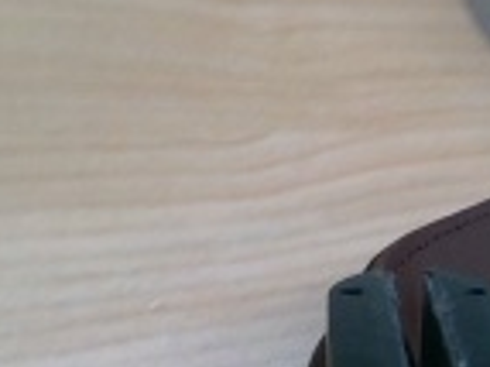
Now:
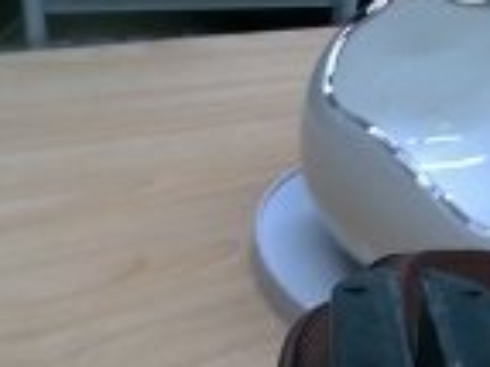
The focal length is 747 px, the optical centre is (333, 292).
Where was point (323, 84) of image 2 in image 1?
out of view
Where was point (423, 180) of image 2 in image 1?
out of view
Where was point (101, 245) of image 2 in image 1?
out of view
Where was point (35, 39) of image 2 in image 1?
out of view
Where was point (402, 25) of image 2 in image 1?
out of view
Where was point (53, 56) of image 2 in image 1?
out of view
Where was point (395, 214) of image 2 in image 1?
out of view
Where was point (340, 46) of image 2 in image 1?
out of view
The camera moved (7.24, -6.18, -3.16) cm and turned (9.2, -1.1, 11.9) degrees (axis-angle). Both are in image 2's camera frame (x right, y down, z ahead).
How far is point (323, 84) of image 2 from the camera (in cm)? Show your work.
Match in image 1: out of view, so can't triangulate
Estimated depth ≈ 25.8 cm
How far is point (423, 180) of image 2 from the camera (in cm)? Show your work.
Match in image 1: out of view, so can't triangulate
Estimated depth ≈ 23.8 cm
